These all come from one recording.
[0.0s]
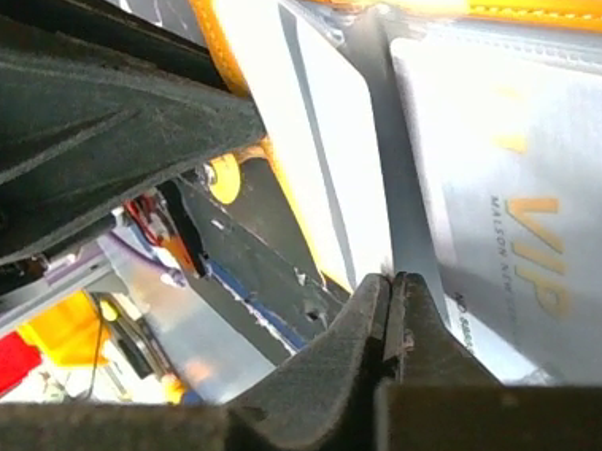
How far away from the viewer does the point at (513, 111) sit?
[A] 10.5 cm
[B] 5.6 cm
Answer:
[A] 10.5 cm
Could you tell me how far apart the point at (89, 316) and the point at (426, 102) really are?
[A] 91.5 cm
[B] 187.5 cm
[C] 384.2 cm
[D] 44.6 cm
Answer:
[A] 91.5 cm
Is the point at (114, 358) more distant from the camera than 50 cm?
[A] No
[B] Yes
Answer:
[B] Yes
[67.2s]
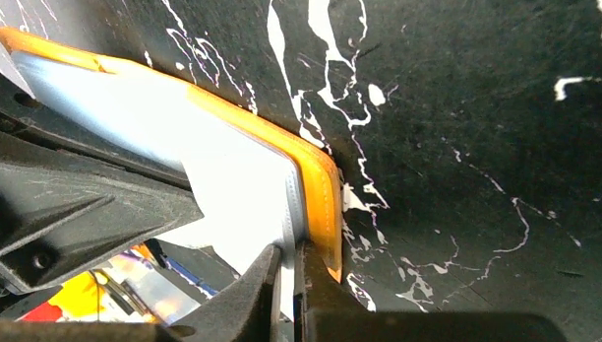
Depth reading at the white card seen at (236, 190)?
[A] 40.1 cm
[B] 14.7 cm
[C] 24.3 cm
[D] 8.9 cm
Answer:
[B] 14.7 cm
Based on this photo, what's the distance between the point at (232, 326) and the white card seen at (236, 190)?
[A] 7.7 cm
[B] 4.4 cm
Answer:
[A] 7.7 cm
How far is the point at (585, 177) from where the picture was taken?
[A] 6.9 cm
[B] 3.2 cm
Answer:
[A] 6.9 cm
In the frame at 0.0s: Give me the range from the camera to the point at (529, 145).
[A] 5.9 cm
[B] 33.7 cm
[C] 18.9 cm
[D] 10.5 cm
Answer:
[D] 10.5 cm
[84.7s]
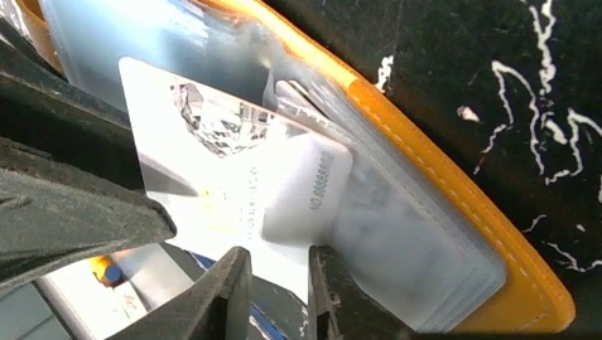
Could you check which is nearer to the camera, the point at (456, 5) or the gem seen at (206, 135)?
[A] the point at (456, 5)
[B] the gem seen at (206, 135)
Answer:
[A] the point at (456, 5)
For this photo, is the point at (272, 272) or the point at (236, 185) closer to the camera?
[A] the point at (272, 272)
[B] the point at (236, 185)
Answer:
[B] the point at (236, 185)
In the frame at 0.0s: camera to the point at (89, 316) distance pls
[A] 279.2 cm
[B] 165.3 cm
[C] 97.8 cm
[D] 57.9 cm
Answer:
[C] 97.8 cm
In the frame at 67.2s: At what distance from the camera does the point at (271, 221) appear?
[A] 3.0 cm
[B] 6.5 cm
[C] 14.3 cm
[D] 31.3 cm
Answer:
[C] 14.3 cm
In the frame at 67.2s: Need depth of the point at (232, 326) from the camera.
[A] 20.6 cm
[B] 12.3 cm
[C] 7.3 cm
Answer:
[C] 7.3 cm
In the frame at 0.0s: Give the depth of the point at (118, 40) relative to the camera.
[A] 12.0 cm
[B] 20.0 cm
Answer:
[B] 20.0 cm
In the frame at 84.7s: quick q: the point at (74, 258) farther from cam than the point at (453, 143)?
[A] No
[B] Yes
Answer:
[B] Yes
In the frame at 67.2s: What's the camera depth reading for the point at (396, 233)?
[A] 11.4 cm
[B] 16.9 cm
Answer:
[A] 11.4 cm
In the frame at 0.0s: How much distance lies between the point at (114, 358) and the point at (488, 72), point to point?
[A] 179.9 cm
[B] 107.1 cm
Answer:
[B] 107.1 cm
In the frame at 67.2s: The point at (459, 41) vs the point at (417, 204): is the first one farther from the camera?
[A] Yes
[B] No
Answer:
[B] No
